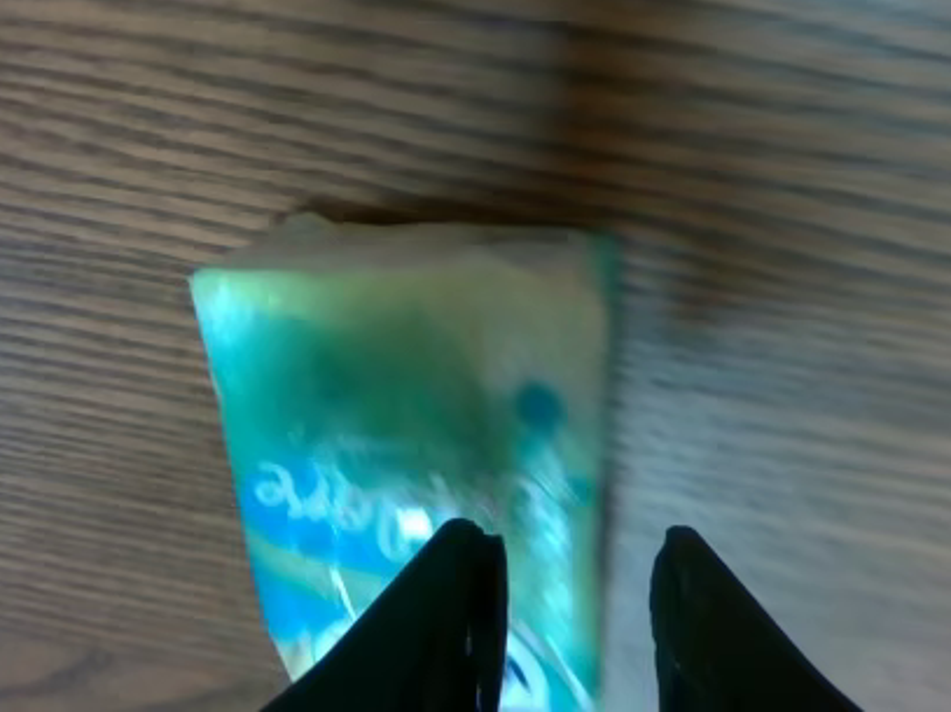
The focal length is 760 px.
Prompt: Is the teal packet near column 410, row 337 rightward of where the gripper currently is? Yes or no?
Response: No.

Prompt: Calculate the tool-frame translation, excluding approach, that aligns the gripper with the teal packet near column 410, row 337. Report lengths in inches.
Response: Left 0.8 in and up 0.9 in.

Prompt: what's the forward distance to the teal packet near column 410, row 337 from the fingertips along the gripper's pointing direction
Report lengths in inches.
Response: 0.7 in.

